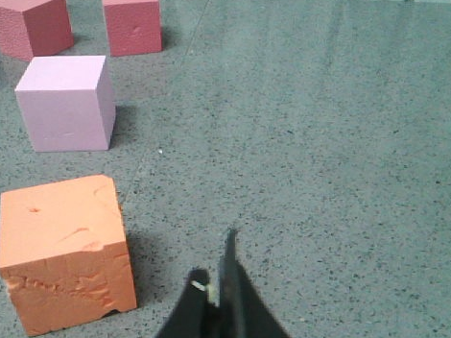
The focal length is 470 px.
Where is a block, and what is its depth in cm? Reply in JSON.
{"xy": [63, 264], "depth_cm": 24.2}
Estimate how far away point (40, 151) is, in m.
0.404
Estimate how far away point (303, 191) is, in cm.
36.3
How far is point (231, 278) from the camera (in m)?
0.104
